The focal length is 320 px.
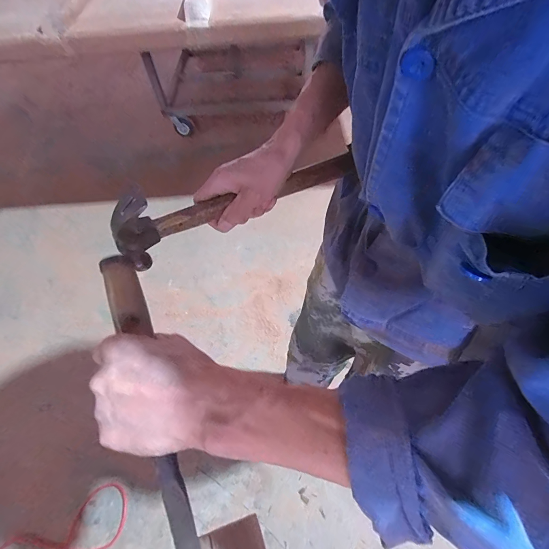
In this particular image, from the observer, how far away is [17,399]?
118.2 cm

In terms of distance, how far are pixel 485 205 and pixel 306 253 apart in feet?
4.502

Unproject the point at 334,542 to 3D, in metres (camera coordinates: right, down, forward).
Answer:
(0.178, 0.796, 0.964)

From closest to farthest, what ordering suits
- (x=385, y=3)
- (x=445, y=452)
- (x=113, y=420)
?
(x=445, y=452)
(x=385, y=3)
(x=113, y=420)

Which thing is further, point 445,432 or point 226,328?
point 226,328

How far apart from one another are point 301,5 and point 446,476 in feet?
7.108

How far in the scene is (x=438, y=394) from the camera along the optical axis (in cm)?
19.5

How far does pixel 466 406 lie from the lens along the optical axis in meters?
0.180

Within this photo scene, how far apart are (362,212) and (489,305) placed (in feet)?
0.700

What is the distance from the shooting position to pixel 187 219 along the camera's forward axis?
36.9 centimetres

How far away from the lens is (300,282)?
146.3 centimetres

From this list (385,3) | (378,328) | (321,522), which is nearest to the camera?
(385,3)

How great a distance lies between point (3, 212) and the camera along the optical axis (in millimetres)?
1774

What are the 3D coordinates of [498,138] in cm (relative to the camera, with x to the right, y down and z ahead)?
(10.7, -6.5, 15.4)

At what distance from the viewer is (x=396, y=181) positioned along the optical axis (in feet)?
0.754

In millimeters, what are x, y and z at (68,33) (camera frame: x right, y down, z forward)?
(-785, -917, 1234)

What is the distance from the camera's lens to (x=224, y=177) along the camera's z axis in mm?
371

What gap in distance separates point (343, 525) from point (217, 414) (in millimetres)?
1033

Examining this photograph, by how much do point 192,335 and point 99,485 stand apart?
0.570 metres

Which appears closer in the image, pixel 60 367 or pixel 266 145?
pixel 266 145

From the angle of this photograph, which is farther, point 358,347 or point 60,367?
point 60,367

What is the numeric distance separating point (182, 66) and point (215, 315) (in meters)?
2.064

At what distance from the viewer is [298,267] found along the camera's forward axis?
4.946 ft
